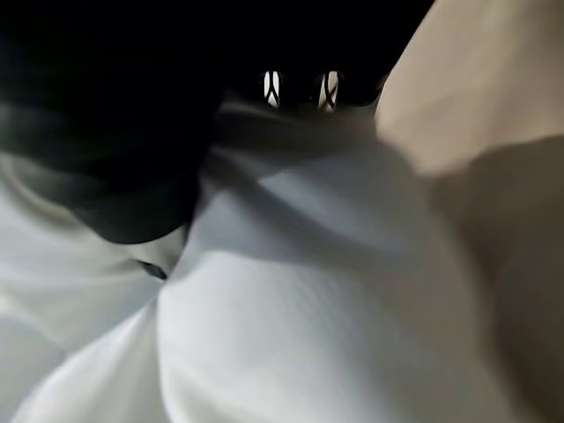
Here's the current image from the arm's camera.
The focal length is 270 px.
Query: I need to know if pixel (203,307) is closer than 0.2 m to the camera.
A: Yes
B: No
Result: A
Query: Estimate the depth separation of pixel (472,79) relative to the white cloth located at (308,290).
A: 0.08 m
B: 0.15 m
C: 0.27 m
D: 0.04 m
Result: A
Query: checking depth order, pixel (360,169) or pixel (507,158) nearer the camera?
A: pixel (507,158)
B: pixel (360,169)
Result: B
Query: How far is pixel (122,225) from me, looking through this camera?
A: 0.04 m
B: 0.02 m
C: 0.20 m
D: 0.09 m
Result: D
